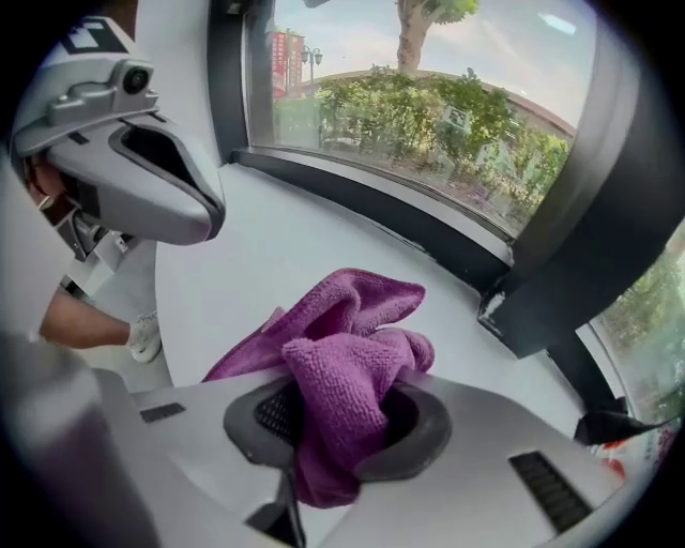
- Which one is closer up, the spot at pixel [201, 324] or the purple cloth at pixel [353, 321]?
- The purple cloth at pixel [353, 321]
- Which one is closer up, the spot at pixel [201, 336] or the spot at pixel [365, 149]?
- The spot at pixel [201, 336]
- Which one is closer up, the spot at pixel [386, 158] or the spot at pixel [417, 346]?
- The spot at pixel [417, 346]
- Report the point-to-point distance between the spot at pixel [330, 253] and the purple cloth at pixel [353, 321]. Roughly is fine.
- 0.11 m
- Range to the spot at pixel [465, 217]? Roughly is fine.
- 0.18 m
